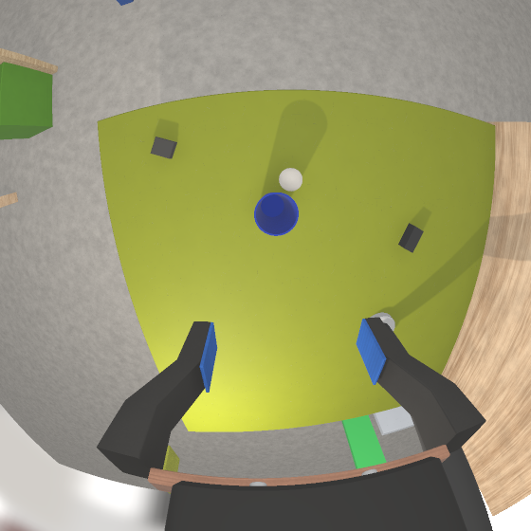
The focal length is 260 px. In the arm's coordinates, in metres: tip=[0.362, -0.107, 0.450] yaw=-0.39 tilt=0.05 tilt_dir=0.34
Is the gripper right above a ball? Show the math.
Ball: pixel (290, 179)
Spot straight below the gripper: (262, 209)
Error right in the image ≈ 0.048 m
Error up in the image ≈ 0.061 m
Image right, in the arm's axes = (cos(yaw), sin(yaw)) = (cos(-0.39), sin(-0.39)) = (0.925, -0.380)
Image up, in the arm's axes = (-sin(yaw), cos(yaw)) = (0.380, 0.925)
Move = error right × image right + error up × image up = 0.048 × (0.925, -0.380) + 0.061 × (0.380, 0.925) = (0.068, 0.038) m
Target = tip + move = (0.362, -0.107) + (0.068, 0.038) = (0.430, -0.069) m
Distance to move = √(0.068² + 0.038²) = 0.078 m
Lined up (within 0.02 m)? 0.078 ≥ 0.02, so no
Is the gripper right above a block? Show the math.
Block: pixel (163, 147)
Spot straight below the gripper: (262, 209)
Error right in the image ≈ -0.179 m
Error up in the image ≈ 0.128 m
Image right, in the arm's axes = (cos(yaw), sin(yaw)) = (cos(-0.39), sin(-0.39)) = (0.925, -0.380)
Image up, in the arm's axes = (-sin(yaw), cos(yaw)) = (0.380, 0.925)
Move = error right × image right + error up × image up = -0.179 × (0.925, -0.380) + 0.128 × (0.380, 0.925) = (-0.117, 0.186) m
Target = tip + move = (0.362, -0.107) + (-0.117, 0.186) = (0.245, 0.079) m
Distance to move = √((-0.117)² + 0.186²) = 0.220 m
Lined up (within 0.02 m)? 0.220 ≥ 0.02, so no
